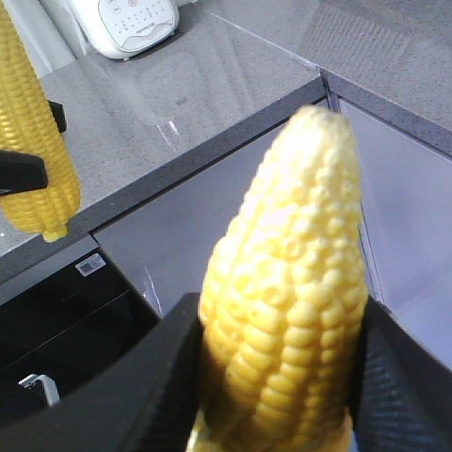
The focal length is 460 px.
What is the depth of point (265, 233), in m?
0.09
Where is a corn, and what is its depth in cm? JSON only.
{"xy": [284, 296], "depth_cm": 9.0}
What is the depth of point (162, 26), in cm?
112.0
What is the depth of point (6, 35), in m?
0.26
